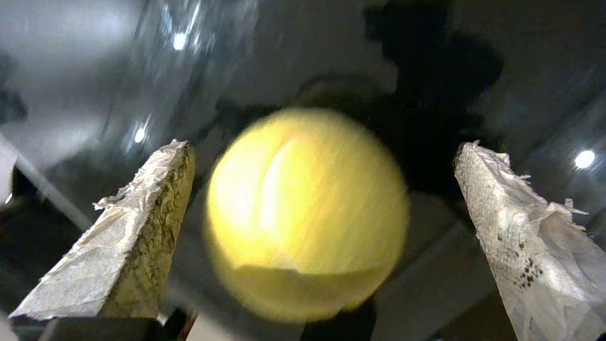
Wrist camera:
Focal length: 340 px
How much deeper does the point at 3,282 sit in the image than the point at 27,71?
1) 125mm 2) 65mm 3) 17mm 4) 33mm
Answer: 1)
Guess how far the point at 27,63 is from the lens.
1) 296mm 2) 171mm 3) 98mm 4) 57mm
Answer: 2)
how far away is the point at 31,40 from the camera in this shot
1) 165mm 2) 80mm
Answer: 1)
If I'm looking through this camera, how far away is the point at 12,13?
1) 161mm 2) 279mm 3) 93mm
Answer: 1)
Along the viewing direction, how far away is the point at 22,41?
1) 86mm 2) 166mm 3) 44mm
Answer: 2)
Are the camera and the point at 13,125 separated by more than 440mm?
1) Yes 2) No
Answer: 2)
